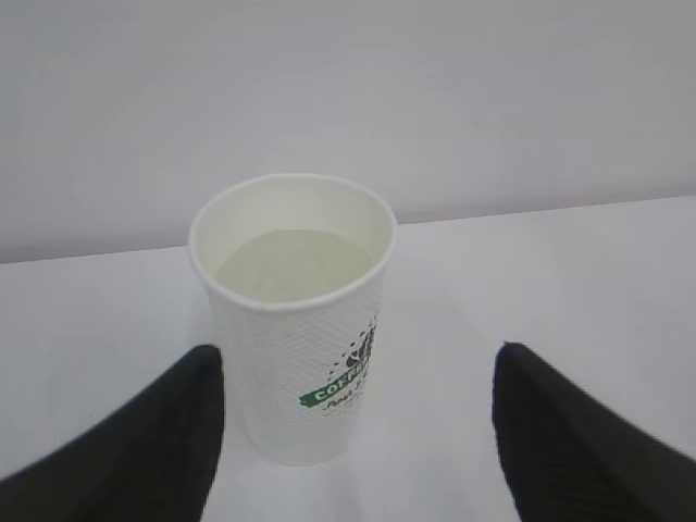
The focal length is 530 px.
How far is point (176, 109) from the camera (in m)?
0.35
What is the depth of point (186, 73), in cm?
33.4
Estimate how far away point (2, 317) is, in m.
0.33
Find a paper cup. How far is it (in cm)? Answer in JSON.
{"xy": [296, 356], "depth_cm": 19.2}
